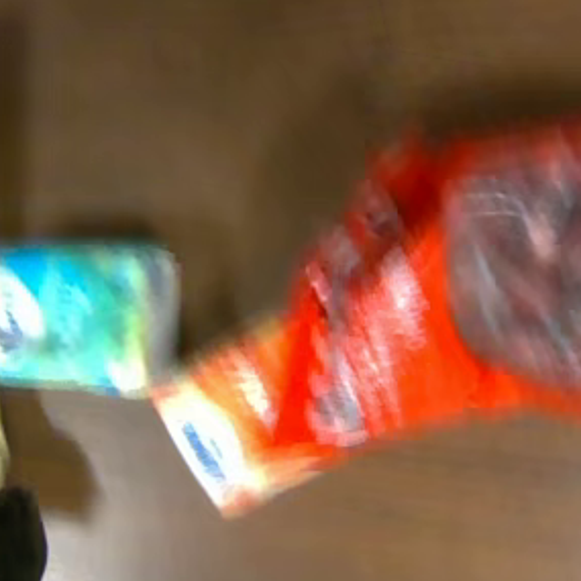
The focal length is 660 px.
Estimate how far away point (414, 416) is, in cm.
21.1
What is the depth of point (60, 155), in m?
0.28
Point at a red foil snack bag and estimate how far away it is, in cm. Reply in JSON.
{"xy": [516, 278], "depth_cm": 20.0}
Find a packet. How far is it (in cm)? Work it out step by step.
Location: (82, 298)
Opposite edges: (80, 245), (80, 388)
Size in pixels = 388 - 245 = 143 px
Actual size ≈ 5.5 cm
Depth = focal length × actual size / size in pixels = 660 × 5.5 / 143 = 25.4 cm
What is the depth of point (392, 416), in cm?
21.0
